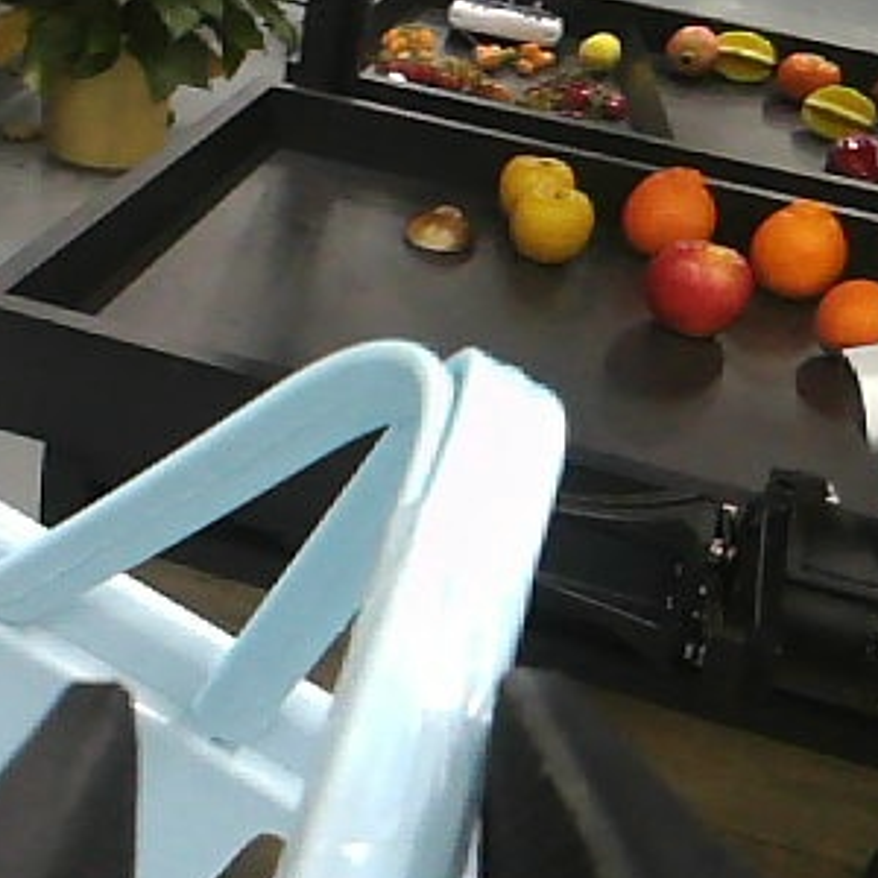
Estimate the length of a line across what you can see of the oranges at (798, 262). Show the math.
Real size ≈ 9.9 cm
Edge pixels: (798, 200), (798, 299)
Apparent size = 299 - 200 = 99 px
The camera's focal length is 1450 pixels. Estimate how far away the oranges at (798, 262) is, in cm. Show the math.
Depth = focal length · real size / apparent size = 1450 · 9.9 / 99 = 145.0 cm
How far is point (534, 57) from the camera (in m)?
2.047
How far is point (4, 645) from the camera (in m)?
0.248
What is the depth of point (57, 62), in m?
3.010
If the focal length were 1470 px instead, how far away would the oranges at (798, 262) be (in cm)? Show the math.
Depth = focal length · real size / apparent size = 1470 · 9.9 / 99 = 147.0 cm
